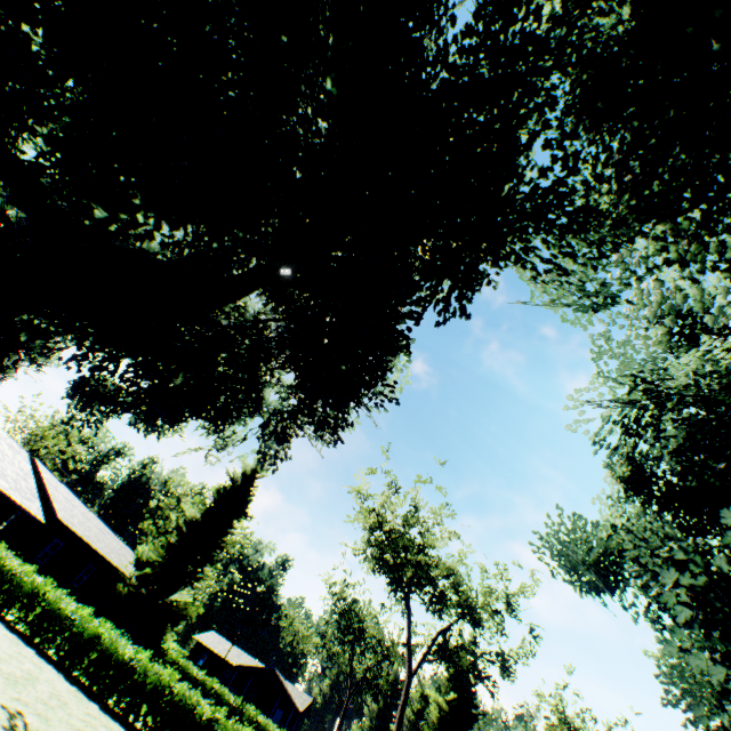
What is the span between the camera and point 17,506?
58.8 feet

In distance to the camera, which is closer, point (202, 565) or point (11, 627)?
point (11, 627)

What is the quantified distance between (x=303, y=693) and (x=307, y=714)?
6606mm

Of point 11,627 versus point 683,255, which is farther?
point 11,627

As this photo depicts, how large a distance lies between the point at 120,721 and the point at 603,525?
2130 centimetres

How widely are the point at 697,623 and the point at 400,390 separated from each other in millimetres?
13914

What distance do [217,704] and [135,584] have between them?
13494mm

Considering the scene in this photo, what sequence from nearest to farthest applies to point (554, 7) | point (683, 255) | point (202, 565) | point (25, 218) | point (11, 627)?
point (683, 255)
point (554, 7)
point (11, 627)
point (25, 218)
point (202, 565)

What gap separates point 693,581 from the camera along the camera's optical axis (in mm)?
10898

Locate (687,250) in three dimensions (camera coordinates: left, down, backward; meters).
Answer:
(-10.30, -3.68, -11.71)

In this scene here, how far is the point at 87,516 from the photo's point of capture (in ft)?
106

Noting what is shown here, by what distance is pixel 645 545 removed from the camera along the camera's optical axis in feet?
42.5

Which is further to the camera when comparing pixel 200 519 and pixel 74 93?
pixel 200 519

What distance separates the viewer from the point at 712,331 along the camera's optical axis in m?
16.3

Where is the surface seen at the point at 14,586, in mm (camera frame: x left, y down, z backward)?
(17507, 11017, -18219)

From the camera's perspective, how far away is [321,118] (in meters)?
11.1

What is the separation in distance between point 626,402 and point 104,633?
84.2ft

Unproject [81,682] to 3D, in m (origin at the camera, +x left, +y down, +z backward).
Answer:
(12.30, 13.73, -15.84)

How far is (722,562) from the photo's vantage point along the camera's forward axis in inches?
422

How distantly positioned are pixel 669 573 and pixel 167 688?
66.6 ft

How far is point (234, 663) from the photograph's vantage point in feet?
193

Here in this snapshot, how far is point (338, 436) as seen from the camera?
16.8 m

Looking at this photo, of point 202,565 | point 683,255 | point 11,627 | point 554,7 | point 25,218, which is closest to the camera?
point 683,255
